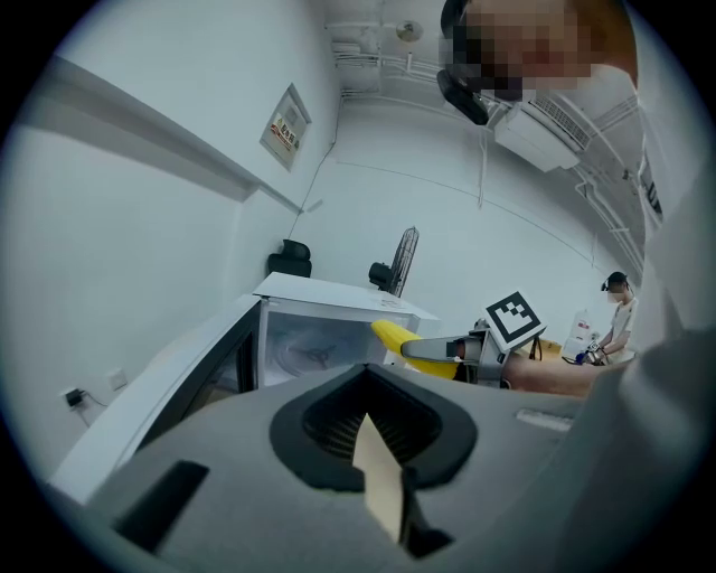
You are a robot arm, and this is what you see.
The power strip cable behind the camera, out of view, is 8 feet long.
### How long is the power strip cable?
8 feet

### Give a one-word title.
Microwave

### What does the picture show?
A fisheye view of a white room where a gripper with a black-and-white marker holds a yellow object by an open white microwave.

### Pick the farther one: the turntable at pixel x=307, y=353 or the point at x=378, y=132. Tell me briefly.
Farther: the point at x=378, y=132

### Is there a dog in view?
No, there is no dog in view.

